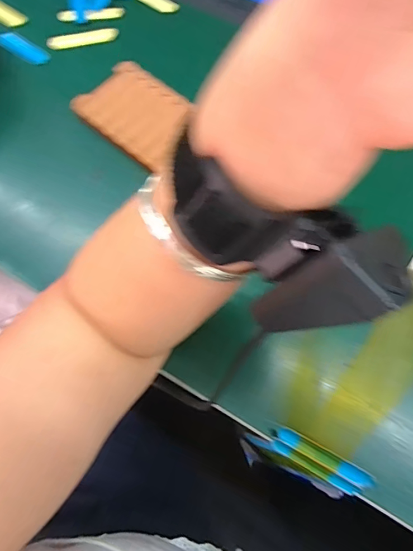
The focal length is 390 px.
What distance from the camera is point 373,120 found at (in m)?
0.105

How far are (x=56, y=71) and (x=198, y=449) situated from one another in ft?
1.518

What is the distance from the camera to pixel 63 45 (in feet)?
1.292

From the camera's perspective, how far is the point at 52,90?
1.340 ft

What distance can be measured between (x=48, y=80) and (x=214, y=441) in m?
0.461

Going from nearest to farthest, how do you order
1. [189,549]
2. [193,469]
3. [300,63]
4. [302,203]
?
[300,63], [302,203], [189,549], [193,469]

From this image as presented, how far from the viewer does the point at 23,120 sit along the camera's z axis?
408 millimetres

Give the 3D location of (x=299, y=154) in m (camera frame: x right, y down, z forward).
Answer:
(0.029, -0.038, 0.116)

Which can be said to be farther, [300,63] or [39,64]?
[39,64]

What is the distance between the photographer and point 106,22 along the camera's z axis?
0.402 meters

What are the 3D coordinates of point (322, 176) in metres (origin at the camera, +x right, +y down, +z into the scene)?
(0.039, -0.034, 0.127)

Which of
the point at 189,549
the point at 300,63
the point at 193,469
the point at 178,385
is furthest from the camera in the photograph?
the point at 193,469

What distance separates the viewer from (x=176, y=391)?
0.294 m

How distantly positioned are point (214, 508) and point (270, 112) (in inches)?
19.34

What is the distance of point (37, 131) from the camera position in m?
0.420

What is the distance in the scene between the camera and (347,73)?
0.315 feet

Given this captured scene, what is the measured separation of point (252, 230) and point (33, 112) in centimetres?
37.2

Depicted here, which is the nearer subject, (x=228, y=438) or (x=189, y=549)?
(x=189, y=549)

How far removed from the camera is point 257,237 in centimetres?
14.8

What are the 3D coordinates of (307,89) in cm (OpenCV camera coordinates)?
(2.8, -5.1, 10.2)

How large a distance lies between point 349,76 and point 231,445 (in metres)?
0.487

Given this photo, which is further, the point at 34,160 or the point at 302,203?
the point at 34,160

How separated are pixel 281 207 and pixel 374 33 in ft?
0.195
